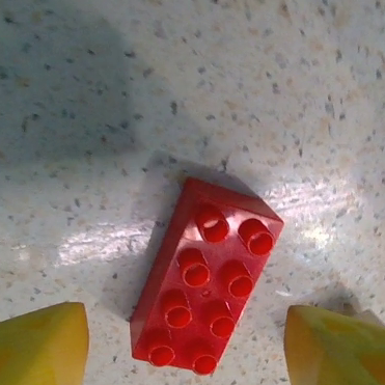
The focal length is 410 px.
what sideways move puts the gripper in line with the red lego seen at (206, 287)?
Right by 0.3 inches
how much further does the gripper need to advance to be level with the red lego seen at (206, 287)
1.4 inches
